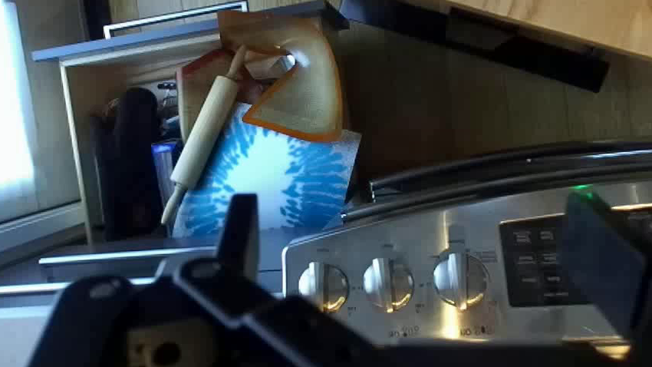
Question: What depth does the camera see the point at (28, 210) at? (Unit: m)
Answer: 1.085 m.

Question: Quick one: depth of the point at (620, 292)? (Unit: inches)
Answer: 5.4 in.

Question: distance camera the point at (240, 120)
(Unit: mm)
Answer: 821 mm.

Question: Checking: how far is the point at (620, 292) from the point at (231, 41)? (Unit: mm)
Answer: 752 mm.

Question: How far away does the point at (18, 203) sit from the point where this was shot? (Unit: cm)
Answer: 106.0 cm.

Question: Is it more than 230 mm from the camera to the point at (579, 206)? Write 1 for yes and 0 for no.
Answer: 0

